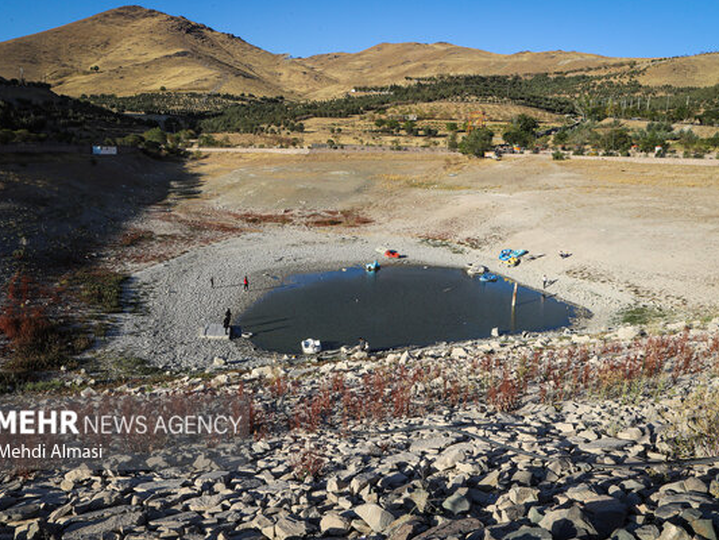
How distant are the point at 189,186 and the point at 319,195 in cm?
1941

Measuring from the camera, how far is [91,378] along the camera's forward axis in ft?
57.4

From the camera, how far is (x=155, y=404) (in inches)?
555

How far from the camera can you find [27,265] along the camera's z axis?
29.2 metres

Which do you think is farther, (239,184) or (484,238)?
(239,184)

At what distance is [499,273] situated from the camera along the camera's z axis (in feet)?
109

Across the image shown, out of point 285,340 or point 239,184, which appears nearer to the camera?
point 285,340

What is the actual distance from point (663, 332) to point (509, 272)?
1464cm

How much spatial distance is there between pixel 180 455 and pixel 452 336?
1572 centimetres

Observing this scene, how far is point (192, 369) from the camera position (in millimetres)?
18926

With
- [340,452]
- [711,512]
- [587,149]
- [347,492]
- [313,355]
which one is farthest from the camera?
[587,149]

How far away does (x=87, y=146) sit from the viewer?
6443 cm

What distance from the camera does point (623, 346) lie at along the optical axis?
17608mm

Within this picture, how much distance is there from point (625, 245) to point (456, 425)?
28.1 metres

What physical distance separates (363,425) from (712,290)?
23085 mm

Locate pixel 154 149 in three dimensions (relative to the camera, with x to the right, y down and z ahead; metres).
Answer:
(-32.80, -19.35, 78.41)

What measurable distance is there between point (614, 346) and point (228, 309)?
17.9 metres

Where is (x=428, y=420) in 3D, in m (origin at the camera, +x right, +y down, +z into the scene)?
(1.70, 3.71, 11.97)

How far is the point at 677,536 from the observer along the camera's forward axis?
5531mm

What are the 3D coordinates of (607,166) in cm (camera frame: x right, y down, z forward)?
(3197, -1328, 6190)

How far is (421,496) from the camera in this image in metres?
7.29

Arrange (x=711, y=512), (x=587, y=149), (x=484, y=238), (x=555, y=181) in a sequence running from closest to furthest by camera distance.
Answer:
(x=711, y=512) → (x=484, y=238) → (x=555, y=181) → (x=587, y=149)

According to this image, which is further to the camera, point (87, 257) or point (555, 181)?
point (555, 181)
